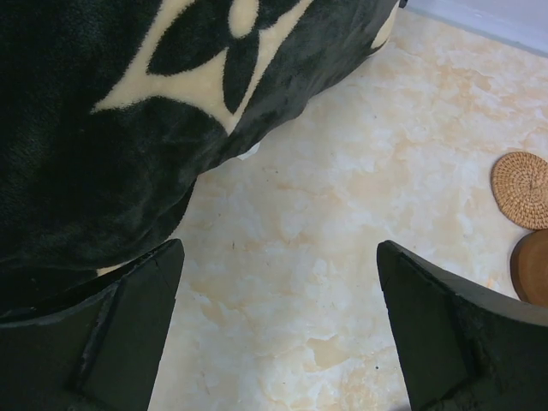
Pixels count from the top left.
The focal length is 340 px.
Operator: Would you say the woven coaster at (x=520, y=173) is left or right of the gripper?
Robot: Right, I think.
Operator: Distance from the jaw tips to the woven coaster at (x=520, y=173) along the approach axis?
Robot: Still 0.211 m.
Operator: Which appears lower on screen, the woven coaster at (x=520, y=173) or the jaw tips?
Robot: In the photo, the jaw tips appear lower than the woven coaster at (x=520, y=173).
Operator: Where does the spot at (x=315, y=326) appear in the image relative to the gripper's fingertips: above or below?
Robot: The spot at (x=315, y=326) appears below the gripper's fingertips in the image.
